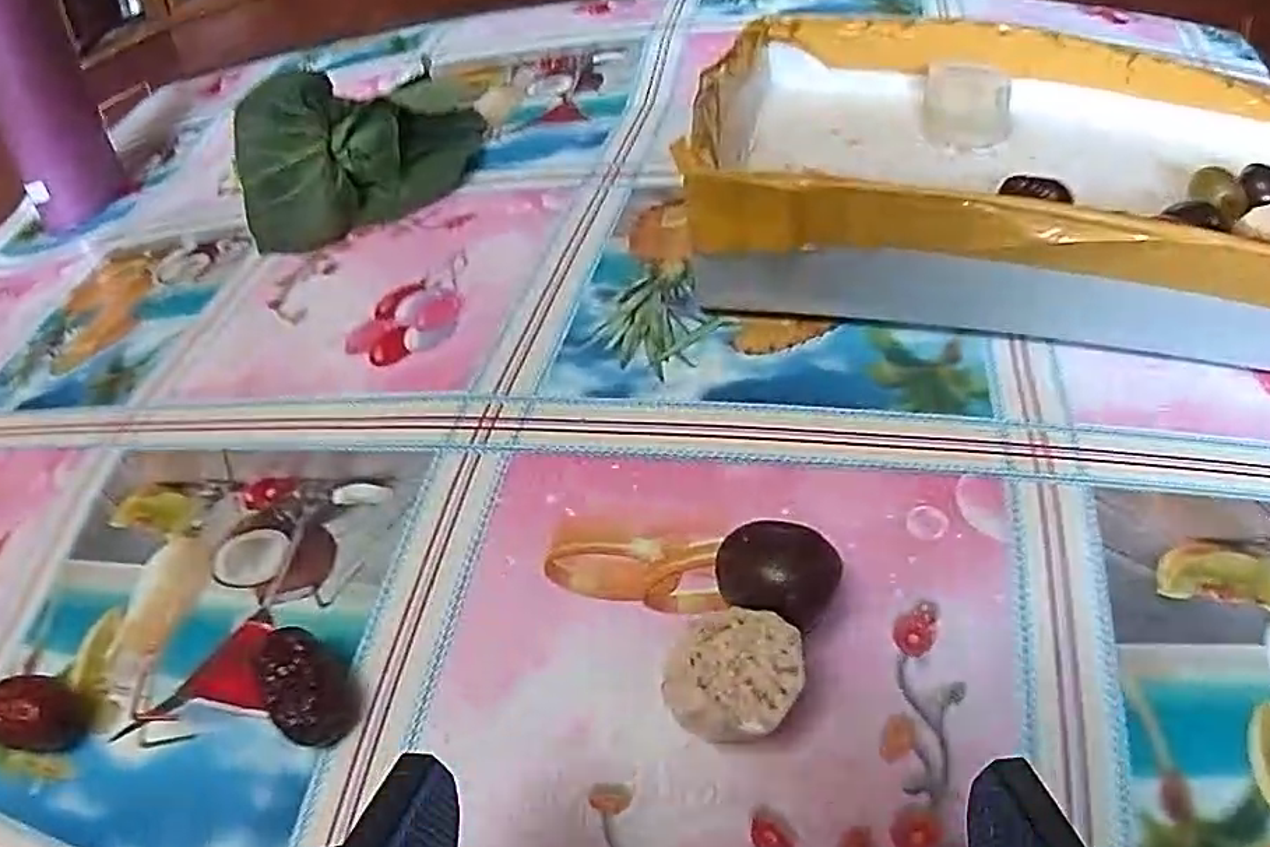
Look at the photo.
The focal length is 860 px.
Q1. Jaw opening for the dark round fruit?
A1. 25 millimetres

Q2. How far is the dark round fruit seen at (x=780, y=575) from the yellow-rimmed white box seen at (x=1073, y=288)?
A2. 124 millimetres

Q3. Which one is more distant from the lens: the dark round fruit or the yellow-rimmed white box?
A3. The yellow-rimmed white box

